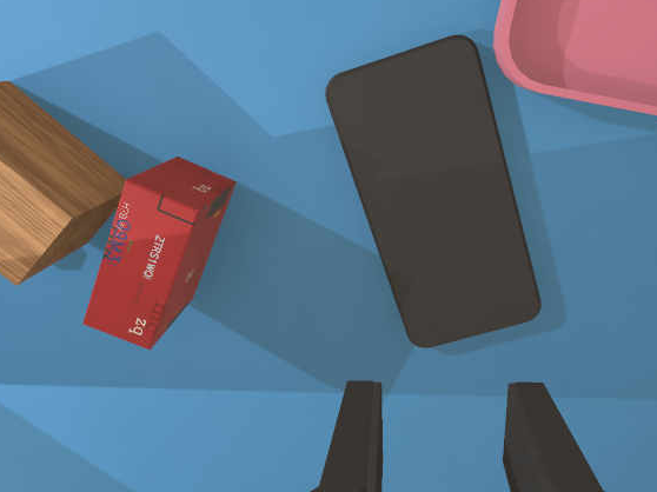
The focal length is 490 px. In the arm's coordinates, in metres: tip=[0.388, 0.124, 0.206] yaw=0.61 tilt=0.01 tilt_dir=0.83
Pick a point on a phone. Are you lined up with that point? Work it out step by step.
Phone: pixel (436, 190)
Spot straight below the gripper: (415, 220)
Error right in the picture ≈ 0.011 m
Error up in the picture ≈ 0.017 m
Picture right, in the arm's axes = (cos(yaw), sin(yaw)) = (cos(0.61), sin(0.61)) = (0.820, 0.573)
Picture up, in the arm's axes = (-sin(yaw), cos(yaw)) = (-0.573, 0.820)
Move = error right · picture right + error up · picture up = 0.011 · (0.820, 0.573) + 0.017 · (-0.573, 0.820) = (-0.001, 0.020) m
Goal = tip + move = (0.388, 0.124) + (-0.001, 0.020) = (0.387, 0.144) m
Length of the move = √((-0.001)² + 0.020²) = 0.02002 m
Lined up (within 0.02 m)? 0.02002 ≥ 0.02, so no
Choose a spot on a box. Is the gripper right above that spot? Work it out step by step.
Box: pixel (157, 250)
Spot straight below the gripper: (415, 220)
Error right in the picture ≈ -0.115 m
Error up in the picture ≈ 0.002 m
Picture right, in the arm's axes = (cos(yaw), sin(yaw)) = (cos(0.61), sin(0.61)) = (0.820, 0.573)
Picture up, in the arm's axes = (-sin(yaw), cos(yaw)) = (-0.573, 0.820)
Move = error right · picture right + error up · picture up = -0.115 · (0.820, 0.573) + 0.002 · (-0.573, 0.820) = (-0.095, -0.064) m
Goal = tip + move = (0.388, 0.124) + (-0.095, -0.064) = (0.293, 0.060) m
Length of the move = √((-0.095)² + (-0.064)²) = 0.115 m
Lined up (within 0.02 m)? 0.115 ≥ 0.02, so no
